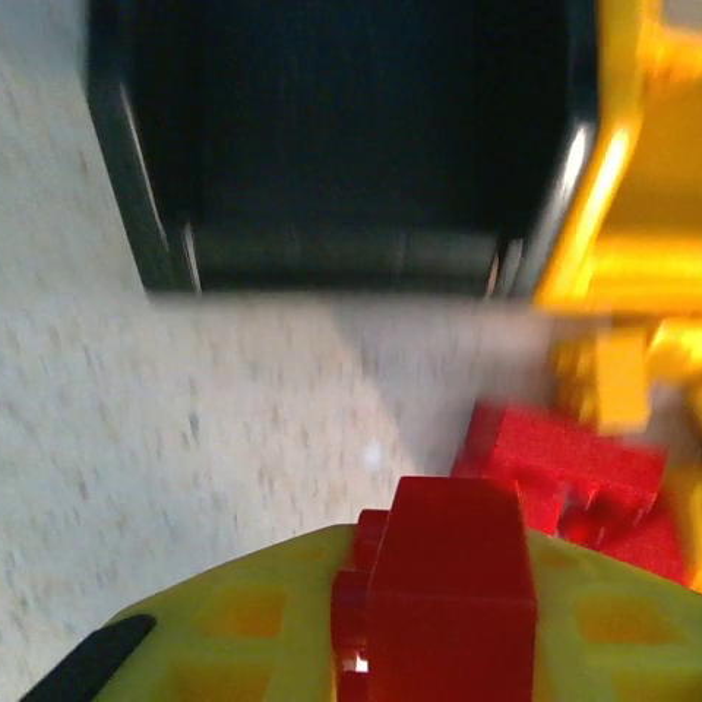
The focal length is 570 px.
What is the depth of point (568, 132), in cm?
14.5
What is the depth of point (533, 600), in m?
0.06
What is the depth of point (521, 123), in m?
0.17
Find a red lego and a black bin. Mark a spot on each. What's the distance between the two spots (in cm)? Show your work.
Red lego: pixel (448, 584), depth ≈ 6.8 cm
Black bin: pixel (337, 265), depth ≈ 17.2 cm
Difference in the image plane ≈ 6.1 cm
Depth difference = 17.2 - 6.8 = 10.4 cm
Straight-line distance = √(difference in the image plane² + depth difference²) = √(6.1² + 10.4²) = 12.1 cm
